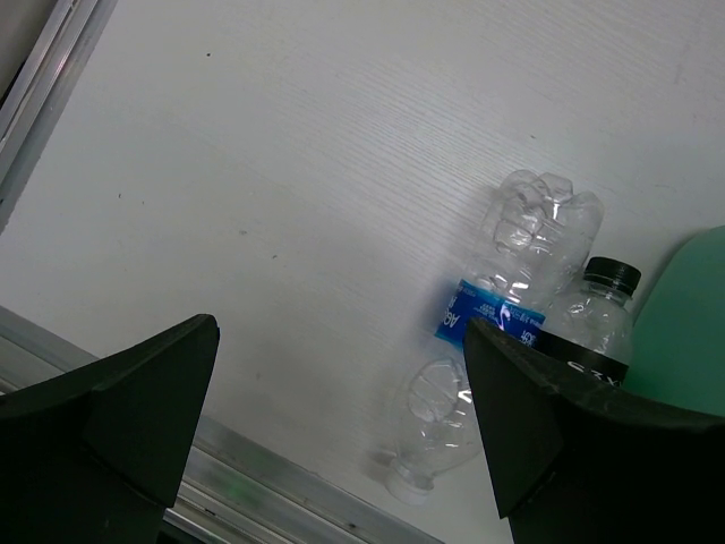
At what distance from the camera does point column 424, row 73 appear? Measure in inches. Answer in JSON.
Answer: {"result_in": 12.3}
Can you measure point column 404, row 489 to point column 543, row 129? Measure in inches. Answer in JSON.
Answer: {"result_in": 10.3}
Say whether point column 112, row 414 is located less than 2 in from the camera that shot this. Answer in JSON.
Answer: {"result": false}
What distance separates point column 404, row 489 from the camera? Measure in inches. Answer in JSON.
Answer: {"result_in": 11.2}
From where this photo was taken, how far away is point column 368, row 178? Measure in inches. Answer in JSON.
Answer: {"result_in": 12.5}
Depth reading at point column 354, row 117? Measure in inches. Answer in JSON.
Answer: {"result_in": 12.4}
